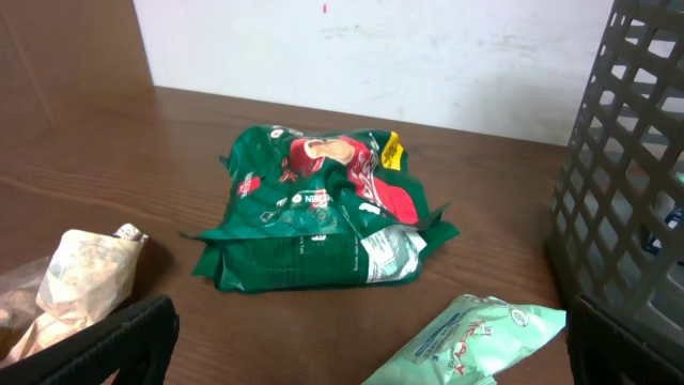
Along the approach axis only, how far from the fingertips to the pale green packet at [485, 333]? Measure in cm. Something like 8.4 centimeters.
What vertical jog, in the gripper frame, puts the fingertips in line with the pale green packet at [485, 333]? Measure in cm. 10.0 centimeters down relative to the gripper axis.
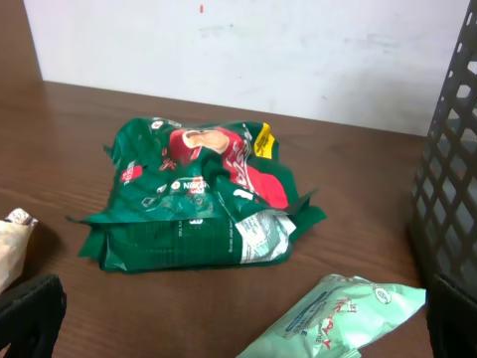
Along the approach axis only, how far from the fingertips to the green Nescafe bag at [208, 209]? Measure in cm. Something like 16.6 centimeters.
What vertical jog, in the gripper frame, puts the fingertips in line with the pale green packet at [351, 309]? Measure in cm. 10.1 centimeters down relative to the gripper axis.
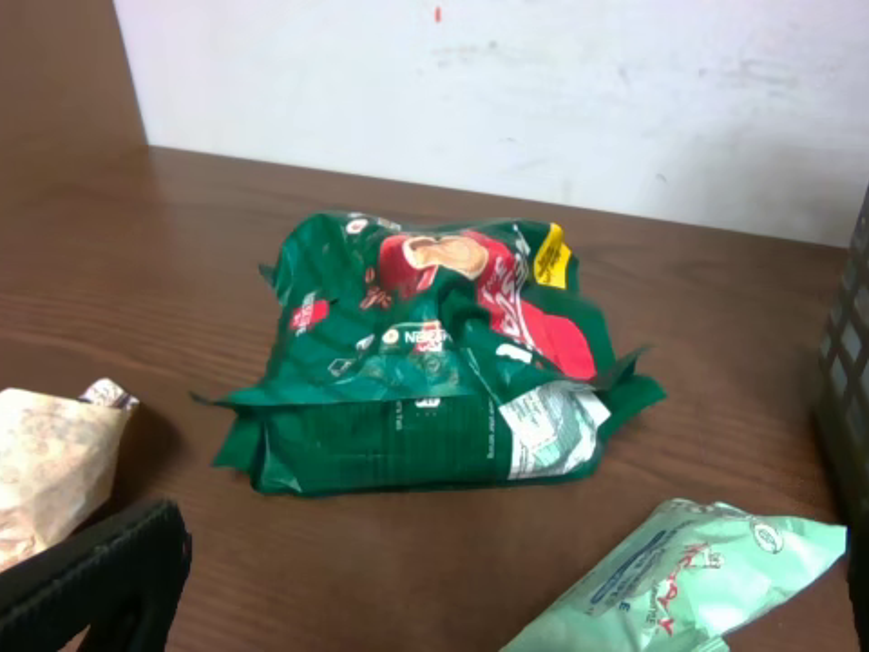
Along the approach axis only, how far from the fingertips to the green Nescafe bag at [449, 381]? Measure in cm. Something like 16.6 centimeters.
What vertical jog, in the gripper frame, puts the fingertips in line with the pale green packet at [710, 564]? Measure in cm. 10.0 centimeters down relative to the gripper axis.
